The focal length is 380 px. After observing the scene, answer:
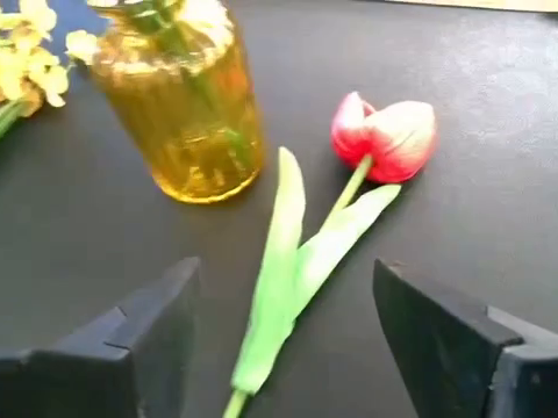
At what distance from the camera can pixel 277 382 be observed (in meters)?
0.141

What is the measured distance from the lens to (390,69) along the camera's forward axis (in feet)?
0.760

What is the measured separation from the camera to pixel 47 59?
244mm

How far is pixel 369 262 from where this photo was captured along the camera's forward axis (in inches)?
6.45

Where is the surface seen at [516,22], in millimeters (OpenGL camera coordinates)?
(149, 117, -241)

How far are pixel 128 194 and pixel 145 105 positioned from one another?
0.252 ft

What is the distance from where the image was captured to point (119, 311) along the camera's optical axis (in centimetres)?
7.1

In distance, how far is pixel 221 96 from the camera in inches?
5.75

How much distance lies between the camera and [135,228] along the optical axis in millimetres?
189

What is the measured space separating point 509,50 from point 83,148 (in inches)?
10.37

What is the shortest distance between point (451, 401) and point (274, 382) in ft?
0.270

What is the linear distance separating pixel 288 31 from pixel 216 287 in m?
0.193

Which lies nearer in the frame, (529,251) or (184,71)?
(184,71)

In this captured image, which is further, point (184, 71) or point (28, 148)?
point (28, 148)

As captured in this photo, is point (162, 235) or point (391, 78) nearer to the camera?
point (162, 235)

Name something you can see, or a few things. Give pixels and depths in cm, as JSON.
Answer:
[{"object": "yellow vase", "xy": [184, 102], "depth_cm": 14.1}]

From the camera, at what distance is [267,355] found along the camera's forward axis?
0.139 metres

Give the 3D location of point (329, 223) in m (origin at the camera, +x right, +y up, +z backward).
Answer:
(0.022, -0.006, -0.167)
